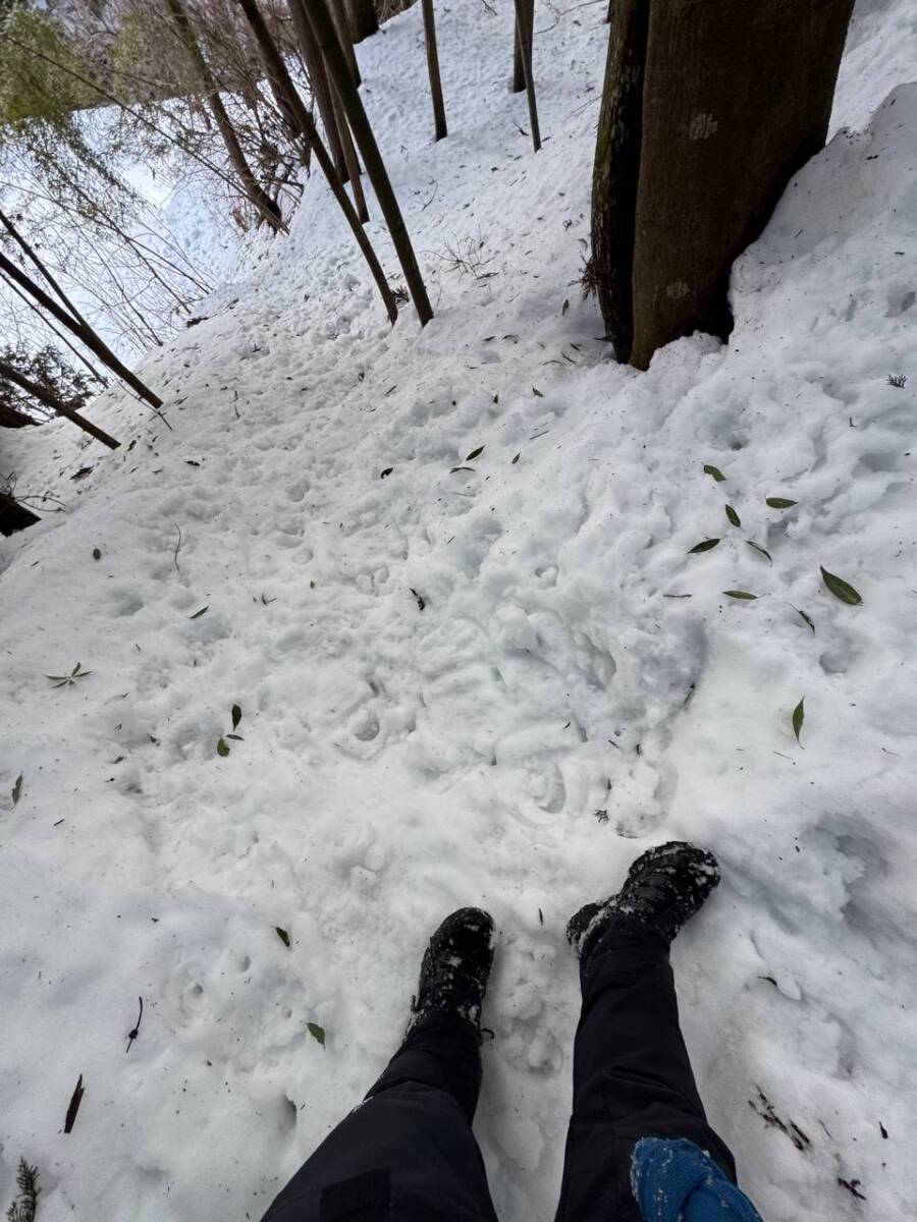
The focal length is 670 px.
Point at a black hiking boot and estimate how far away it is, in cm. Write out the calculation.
Position in the image: (650, 894)
Endpoints: (569, 941), (715, 857)
Size in pixels = sqrt((715 - 569)^2 + (941 - 857)^2) = 168 px
Actual size: about 25.0 cm
Distance from the camera = focal length * actual size / size in pixels = 670 * 25.0 / 168 = 99.7 cm
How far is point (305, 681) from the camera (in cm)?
139.2
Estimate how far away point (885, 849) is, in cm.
91.5
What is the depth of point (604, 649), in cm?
119.5
